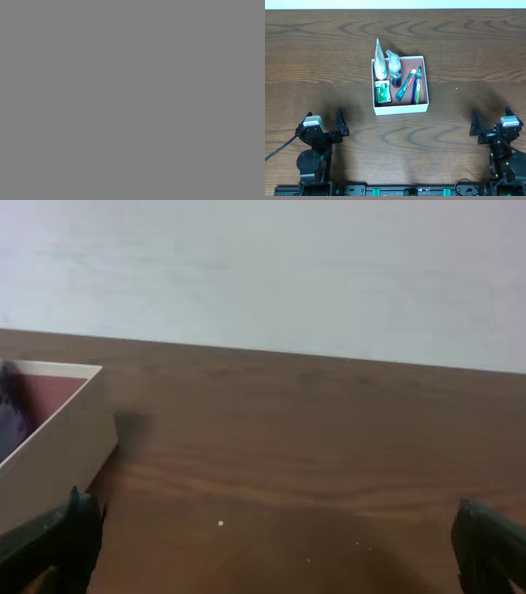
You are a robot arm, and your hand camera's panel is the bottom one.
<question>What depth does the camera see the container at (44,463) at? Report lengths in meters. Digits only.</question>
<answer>0.266</answer>
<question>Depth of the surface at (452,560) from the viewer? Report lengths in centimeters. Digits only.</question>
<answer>27.5</answer>
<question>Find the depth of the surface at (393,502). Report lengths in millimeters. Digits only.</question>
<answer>327</answer>
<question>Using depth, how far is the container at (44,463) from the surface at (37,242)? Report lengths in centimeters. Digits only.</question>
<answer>48.1</answer>
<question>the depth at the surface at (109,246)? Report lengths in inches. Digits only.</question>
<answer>22.4</answer>
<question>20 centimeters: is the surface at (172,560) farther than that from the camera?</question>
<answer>yep</answer>
